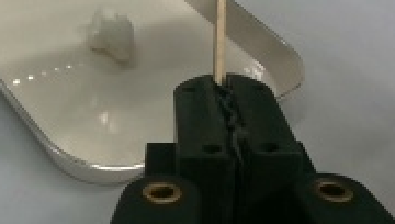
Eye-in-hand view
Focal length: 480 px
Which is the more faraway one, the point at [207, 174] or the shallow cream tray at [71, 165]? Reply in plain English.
Between the point at [207, 174] and the shallow cream tray at [71, 165], the object deeper in the scene is the shallow cream tray at [71, 165].
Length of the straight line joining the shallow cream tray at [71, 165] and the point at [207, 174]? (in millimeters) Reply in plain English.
The distance separating the shallow cream tray at [71, 165] and the point at [207, 174] is roughly 107 mm.
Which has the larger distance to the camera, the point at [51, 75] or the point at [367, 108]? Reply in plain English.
As for the point at [51, 75] and the point at [367, 108], the farther away is the point at [367, 108].
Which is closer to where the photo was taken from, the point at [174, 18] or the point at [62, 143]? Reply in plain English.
Of the point at [174, 18] and the point at [62, 143], the lower depth value goes to the point at [62, 143].
